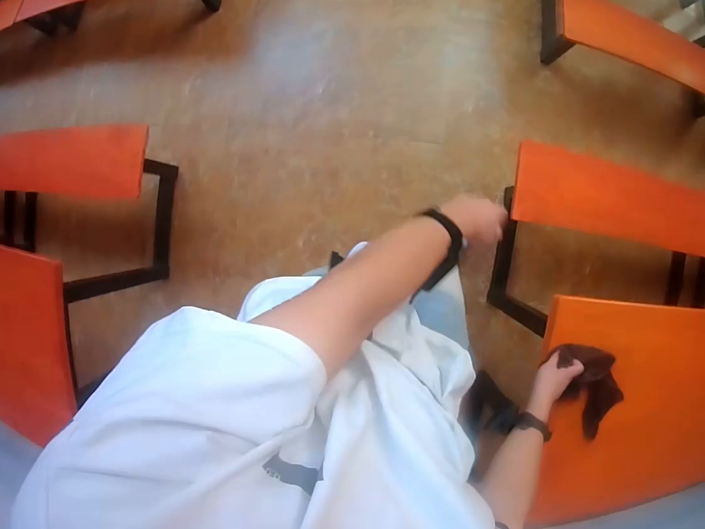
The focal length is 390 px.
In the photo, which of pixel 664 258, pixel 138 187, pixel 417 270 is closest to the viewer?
pixel 417 270

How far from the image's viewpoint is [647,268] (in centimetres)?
135.2

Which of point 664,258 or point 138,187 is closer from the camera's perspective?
point 138,187

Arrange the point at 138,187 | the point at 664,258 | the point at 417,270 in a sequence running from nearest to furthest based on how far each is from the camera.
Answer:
1. the point at 417,270
2. the point at 138,187
3. the point at 664,258

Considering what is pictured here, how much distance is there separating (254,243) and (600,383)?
48.94 inches

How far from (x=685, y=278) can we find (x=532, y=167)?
1.15 metres

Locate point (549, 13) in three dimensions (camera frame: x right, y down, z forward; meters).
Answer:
(0.803, -1.080, 1.231)

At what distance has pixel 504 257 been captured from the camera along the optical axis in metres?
1.40

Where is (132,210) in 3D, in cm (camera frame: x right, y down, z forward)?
(-92.6, -20.6, 141.0)

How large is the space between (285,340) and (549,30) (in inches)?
64.29

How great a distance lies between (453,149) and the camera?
56.26 inches

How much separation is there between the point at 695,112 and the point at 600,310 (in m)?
1.54

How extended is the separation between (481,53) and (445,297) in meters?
1.20

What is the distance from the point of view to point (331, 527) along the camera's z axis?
174mm

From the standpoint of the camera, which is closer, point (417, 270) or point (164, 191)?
point (417, 270)

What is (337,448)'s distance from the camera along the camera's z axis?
23.0 centimetres

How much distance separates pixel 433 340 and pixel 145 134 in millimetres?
1102

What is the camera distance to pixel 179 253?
1.47 metres

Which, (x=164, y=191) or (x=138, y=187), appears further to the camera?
(x=164, y=191)

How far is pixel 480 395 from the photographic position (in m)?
1.35

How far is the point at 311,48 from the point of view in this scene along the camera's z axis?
137.9 cm

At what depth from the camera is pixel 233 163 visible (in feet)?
4.75

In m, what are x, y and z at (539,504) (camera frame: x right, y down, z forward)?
(0.420, 0.594, 0.719)
